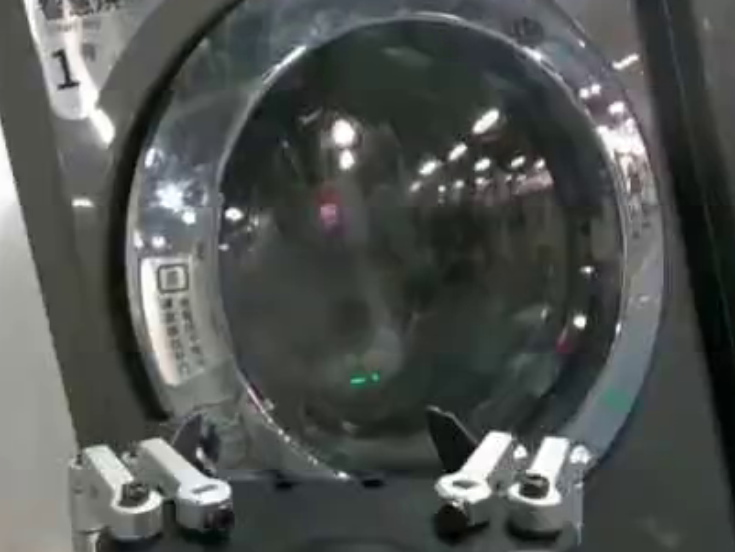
Is the door at pixel (409, 235) nearer the camera than the spot at (90, 404) is?
No
Is the spot at (305, 264) nearer the camera than the spot at (719, 549) is?
Yes
Is the spot at (270, 200) nearer the camera than the spot at (147, 270) is?
No
Is the spot at (668, 365) nearer the camera than the spot at (602, 131) is?
No
If I drew a straight line from the door at pixel (409, 235) to the spot at (602, 131), how long would it be? Reply in plain English.
Straight-line distance, the door at pixel (409, 235) to the spot at (602, 131): 218 millimeters.
I'm wondering how far the spot at (668, 365) is from the spot at (719, 549). Use a full sentence.
The distance of the spot at (719, 549) from the spot at (668, 365) is about 218 millimeters.
